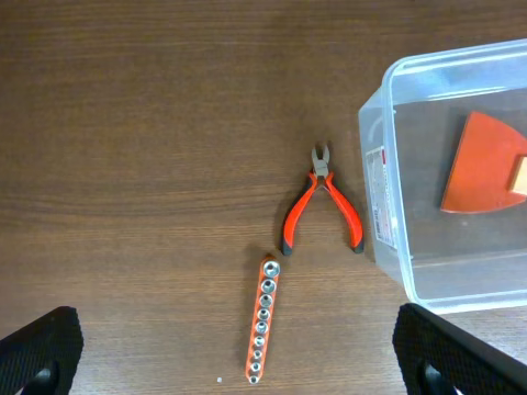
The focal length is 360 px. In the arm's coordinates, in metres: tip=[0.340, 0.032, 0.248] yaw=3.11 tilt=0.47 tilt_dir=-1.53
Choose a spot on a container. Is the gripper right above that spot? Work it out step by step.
Container: at (504, 258)
Where the gripper would land: (249, 235)
Offset right in the image ≈ 0.254 m
Offset up in the image ≈ -0.021 m
Image right, in the arm's axes = (cos(yaw), sin(yaw)) = (cos(3.11), sin(3.11)) = (-1.000, 0.032)
Image up, in the arm's axes = (-sin(yaw), cos(yaw)) = (-0.032, -1.000)
Move = offset right × image right + offset up × image up = 0.254 × (-1.000, 0.032) + (-0.021) × (-0.032, -1.000) = (-0.253, 0.029) m
Target = tip + move = (0.340, 0.032) + (-0.253, 0.029) = (0.087, 0.061) m
Length of the move = √((-0.253)² + 0.029²) = 0.255 m
Lined up (within 0.02 m)? 0.255 ≥ 0.02, so no
